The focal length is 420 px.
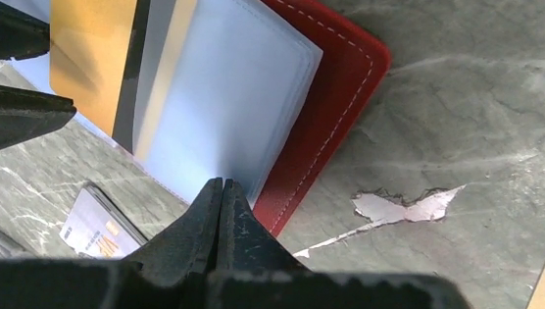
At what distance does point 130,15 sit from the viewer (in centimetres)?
12.9

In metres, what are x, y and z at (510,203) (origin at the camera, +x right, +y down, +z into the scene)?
(0.060, 0.012, 0.112)

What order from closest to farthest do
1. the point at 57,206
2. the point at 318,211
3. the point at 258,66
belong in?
the point at 258,66 < the point at 318,211 < the point at 57,206

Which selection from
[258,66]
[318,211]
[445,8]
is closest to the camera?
[445,8]

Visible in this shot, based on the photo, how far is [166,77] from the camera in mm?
138

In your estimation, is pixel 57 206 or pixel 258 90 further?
pixel 57 206

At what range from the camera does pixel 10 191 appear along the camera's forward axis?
30.6cm

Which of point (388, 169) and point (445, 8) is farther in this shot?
point (388, 169)

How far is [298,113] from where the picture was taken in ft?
0.405

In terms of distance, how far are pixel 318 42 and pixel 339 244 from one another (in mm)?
75

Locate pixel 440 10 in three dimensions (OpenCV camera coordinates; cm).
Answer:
(3.7, -3.2, 9.4)

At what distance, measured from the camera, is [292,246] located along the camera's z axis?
16.6 centimetres

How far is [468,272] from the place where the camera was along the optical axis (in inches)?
5.14

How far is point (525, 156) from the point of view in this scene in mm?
103

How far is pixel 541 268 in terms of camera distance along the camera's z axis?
0.385ft

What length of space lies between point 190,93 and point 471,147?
0.273 ft

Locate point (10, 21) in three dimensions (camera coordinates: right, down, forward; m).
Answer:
(-0.093, -0.048, 0.142)

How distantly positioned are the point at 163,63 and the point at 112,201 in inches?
4.64

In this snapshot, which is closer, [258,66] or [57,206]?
[258,66]

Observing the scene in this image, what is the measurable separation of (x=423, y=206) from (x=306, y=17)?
0.063 meters

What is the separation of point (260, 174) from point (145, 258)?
0.216 ft

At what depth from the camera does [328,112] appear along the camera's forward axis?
0.393 ft
